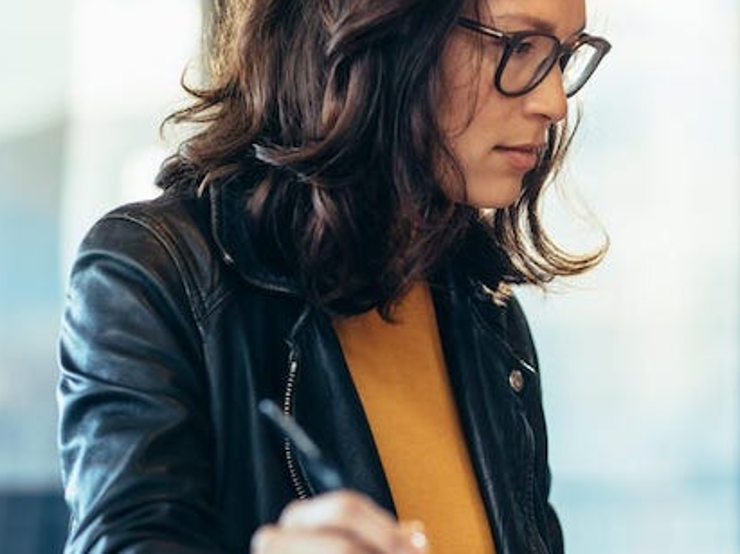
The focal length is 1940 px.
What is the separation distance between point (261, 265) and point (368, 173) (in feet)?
0.52

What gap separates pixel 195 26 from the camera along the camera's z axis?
388 centimetres

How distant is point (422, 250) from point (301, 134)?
0.45ft

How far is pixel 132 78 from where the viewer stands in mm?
3933

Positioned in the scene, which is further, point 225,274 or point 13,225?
point 13,225

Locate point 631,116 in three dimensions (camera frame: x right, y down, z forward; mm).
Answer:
(454, -280, 3362)

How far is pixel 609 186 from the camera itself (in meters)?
3.38

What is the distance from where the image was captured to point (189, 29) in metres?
3.88

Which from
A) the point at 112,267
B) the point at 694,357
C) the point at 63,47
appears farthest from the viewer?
the point at 63,47

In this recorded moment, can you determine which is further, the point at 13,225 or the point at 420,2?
the point at 13,225

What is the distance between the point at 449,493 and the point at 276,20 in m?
0.42

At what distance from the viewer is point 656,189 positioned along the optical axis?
3.34 meters

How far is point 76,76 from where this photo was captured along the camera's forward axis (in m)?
4.02

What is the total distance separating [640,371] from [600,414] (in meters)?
0.11

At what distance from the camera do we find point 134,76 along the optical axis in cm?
393

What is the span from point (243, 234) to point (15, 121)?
107 inches

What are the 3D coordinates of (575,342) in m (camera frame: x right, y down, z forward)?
(0.36, 0.12, 3.43)

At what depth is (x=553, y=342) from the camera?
344cm

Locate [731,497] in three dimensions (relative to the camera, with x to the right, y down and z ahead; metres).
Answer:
(0.62, 0.38, 3.28)

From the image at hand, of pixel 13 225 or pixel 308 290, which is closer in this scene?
pixel 308 290

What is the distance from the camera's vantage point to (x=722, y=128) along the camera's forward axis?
3.29 meters

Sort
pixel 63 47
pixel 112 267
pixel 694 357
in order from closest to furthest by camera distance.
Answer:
pixel 112 267, pixel 694 357, pixel 63 47

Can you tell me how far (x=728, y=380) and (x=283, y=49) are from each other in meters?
1.82
